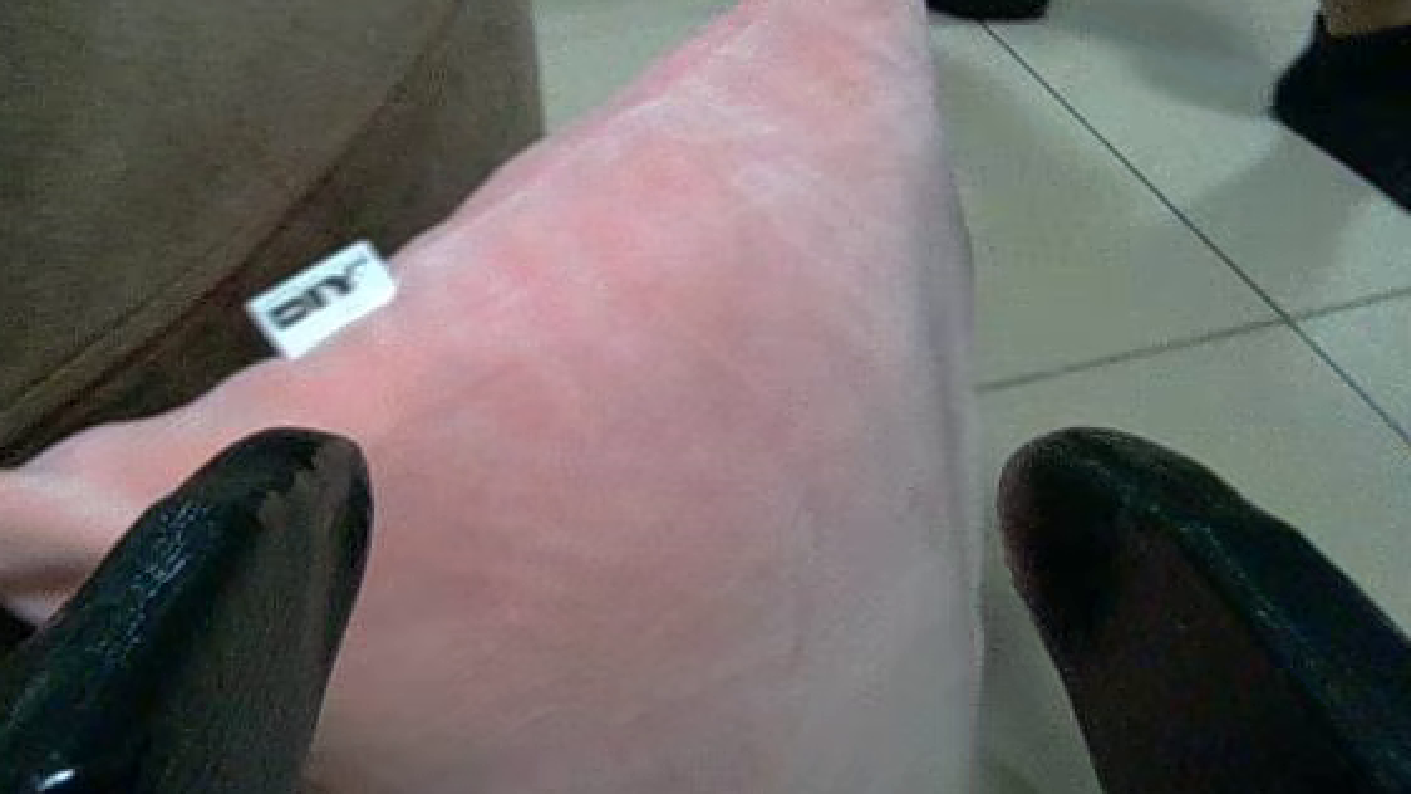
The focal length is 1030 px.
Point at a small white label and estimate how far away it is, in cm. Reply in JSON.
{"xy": [325, 295], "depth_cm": 22.9}
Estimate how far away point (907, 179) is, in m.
0.291
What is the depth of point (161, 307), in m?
0.252
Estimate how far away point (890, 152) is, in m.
0.288
